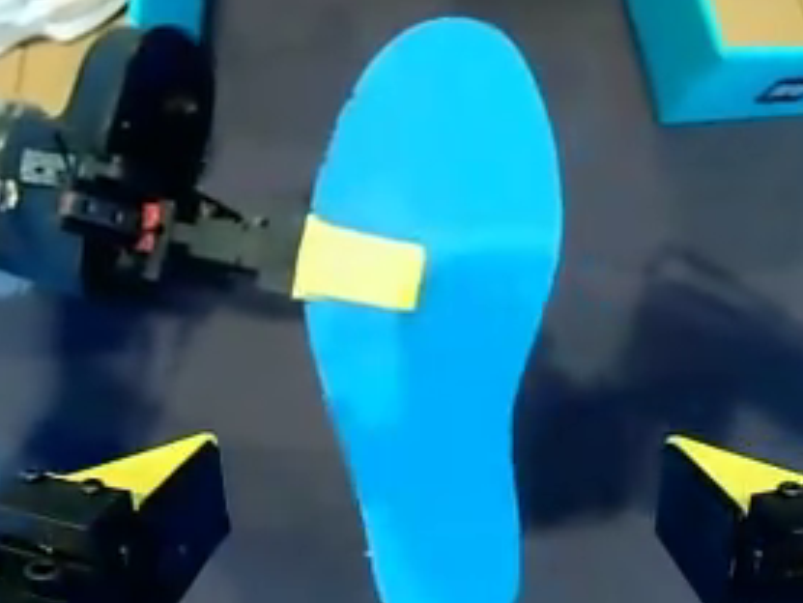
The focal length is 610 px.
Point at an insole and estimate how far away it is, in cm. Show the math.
Location: (444, 149)
Edges: (307, 318), (533, 335)
Size in the image = sqrt((533 - 307)^2 + (335 - 318)^2) = 227 px
Physical size: about 7.7 cm
Depth = focal length * physical size / size in the image = 610 * 7.7 / 227 = 20.7 cm
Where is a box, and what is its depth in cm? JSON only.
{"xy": [729, 56], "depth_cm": 38.4}
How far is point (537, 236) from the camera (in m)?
0.207
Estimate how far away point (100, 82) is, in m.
0.200
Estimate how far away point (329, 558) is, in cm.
44.2
